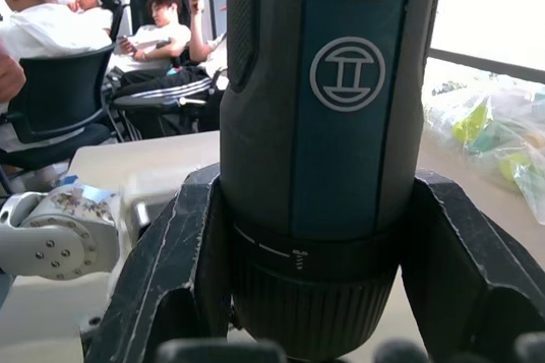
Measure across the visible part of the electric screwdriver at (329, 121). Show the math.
True size ~ 3.5 cm
Endpoints: (220, 117), (420, 125)
Apparent size = sqrt((420 - 220)**2 + (125 - 117)**2) = 200 px
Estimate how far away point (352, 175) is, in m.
0.066
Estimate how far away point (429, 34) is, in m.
0.064
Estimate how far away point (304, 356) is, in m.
0.083
